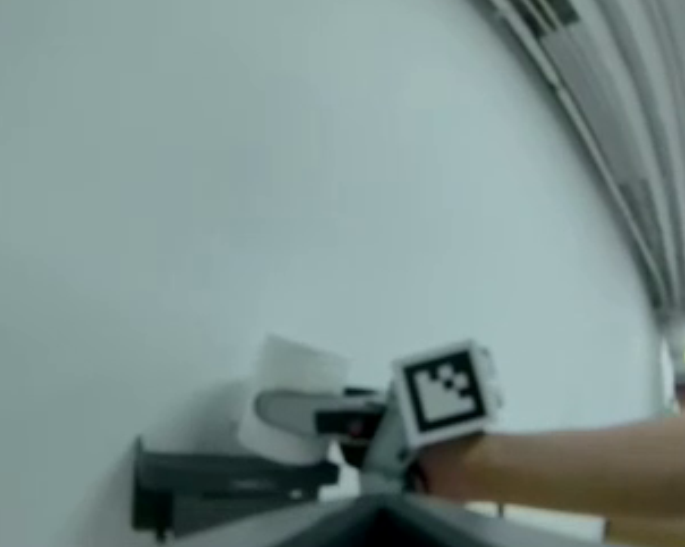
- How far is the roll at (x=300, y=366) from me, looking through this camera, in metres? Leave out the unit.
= 0.276
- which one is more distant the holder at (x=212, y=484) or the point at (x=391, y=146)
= point at (x=391, y=146)
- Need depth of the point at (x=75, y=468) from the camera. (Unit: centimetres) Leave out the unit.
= 24.1
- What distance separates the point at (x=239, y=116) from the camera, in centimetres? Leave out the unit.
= 41.4
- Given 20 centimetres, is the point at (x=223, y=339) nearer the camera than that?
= no
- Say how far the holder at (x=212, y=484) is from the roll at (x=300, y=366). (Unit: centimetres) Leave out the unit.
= 11.7
